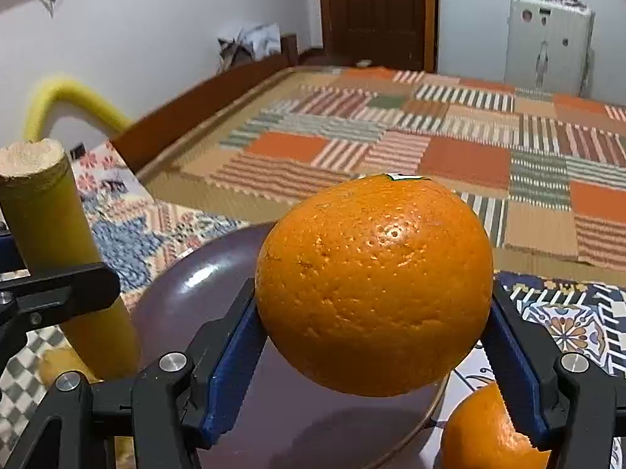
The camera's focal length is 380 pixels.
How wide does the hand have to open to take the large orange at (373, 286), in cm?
I'd put it at 5.9 cm.
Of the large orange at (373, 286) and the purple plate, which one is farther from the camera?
The purple plate sits farther back.
